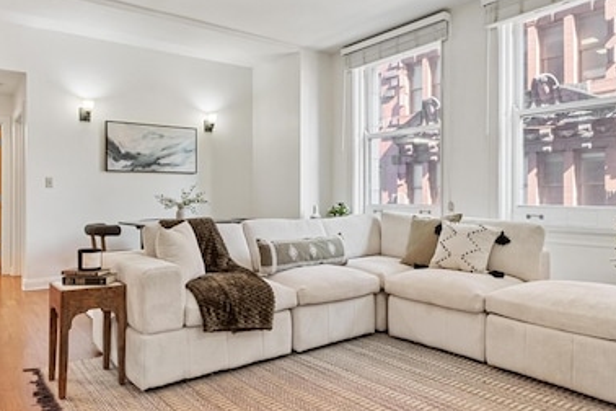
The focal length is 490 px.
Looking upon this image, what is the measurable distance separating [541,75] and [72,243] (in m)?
4.92

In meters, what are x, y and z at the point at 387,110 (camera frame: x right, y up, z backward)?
(0.88, 1.07, -5.58)

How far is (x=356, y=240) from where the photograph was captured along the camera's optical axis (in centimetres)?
425

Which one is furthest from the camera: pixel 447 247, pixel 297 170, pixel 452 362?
pixel 297 170

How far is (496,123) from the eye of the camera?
4.34 m

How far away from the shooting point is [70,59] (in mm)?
5259

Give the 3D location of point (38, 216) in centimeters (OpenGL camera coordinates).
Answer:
(-287, -11, -512)

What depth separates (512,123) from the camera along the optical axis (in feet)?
14.1

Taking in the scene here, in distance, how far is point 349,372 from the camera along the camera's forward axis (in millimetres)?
2846

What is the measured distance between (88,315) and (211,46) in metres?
3.41

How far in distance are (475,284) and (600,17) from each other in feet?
7.62

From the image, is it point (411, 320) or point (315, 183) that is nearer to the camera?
point (411, 320)

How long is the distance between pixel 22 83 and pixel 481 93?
4772 mm

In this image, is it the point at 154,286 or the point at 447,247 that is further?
the point at 447,247

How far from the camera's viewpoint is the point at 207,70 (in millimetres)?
6328

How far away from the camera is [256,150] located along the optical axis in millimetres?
6453

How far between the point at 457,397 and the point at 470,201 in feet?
7.70

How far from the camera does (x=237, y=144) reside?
6.50 meters

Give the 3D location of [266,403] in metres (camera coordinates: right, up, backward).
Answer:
(-0.21, -0.96, -2.41)

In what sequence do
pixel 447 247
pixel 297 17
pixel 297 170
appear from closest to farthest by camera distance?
pixel 447 247 < pixel 297 17 < pixel 297 170

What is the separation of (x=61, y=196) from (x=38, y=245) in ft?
1.87

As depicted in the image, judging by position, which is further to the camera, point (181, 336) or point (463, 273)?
point (463, 273)

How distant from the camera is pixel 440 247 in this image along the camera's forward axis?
3665mm
